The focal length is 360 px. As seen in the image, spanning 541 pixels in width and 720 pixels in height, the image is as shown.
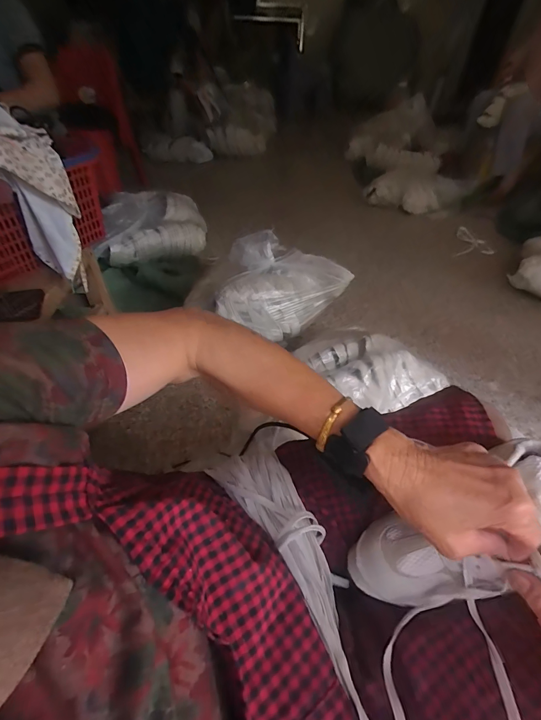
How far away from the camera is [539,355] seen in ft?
3.663

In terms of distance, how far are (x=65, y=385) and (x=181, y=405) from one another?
738 mm

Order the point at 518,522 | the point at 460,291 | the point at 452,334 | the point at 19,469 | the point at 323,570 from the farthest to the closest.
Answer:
the point at 460,291, the point at 452,334, the point at 323,570, the point at 518,522, the point at 19,469

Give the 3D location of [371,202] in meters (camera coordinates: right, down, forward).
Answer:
(0.541, -0.845, 1.907)

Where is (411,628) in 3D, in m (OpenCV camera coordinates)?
(0.122, 0.232, 0.309)

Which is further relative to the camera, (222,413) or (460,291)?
(460,291)

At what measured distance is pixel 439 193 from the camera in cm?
180.3

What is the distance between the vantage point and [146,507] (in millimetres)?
243

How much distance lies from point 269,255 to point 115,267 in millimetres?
644

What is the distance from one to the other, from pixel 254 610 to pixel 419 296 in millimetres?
1275

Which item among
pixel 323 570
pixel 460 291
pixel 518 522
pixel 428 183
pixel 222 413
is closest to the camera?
pixel 518 522

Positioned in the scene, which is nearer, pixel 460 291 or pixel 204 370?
pixel 204 370

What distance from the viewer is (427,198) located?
1811mm

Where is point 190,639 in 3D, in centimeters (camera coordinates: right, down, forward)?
(-4.9, 16.9, 21.6)

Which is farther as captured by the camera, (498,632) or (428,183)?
(428,183)

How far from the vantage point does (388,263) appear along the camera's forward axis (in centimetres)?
152.8

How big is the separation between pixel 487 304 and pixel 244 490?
1.272 meters

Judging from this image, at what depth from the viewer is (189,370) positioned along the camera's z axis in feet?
1.054

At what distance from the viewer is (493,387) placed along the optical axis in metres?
1.023

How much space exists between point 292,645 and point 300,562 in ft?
0.240

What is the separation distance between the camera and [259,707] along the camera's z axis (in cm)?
24.3

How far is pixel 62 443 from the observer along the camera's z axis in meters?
0.208

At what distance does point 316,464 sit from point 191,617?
22.0cm
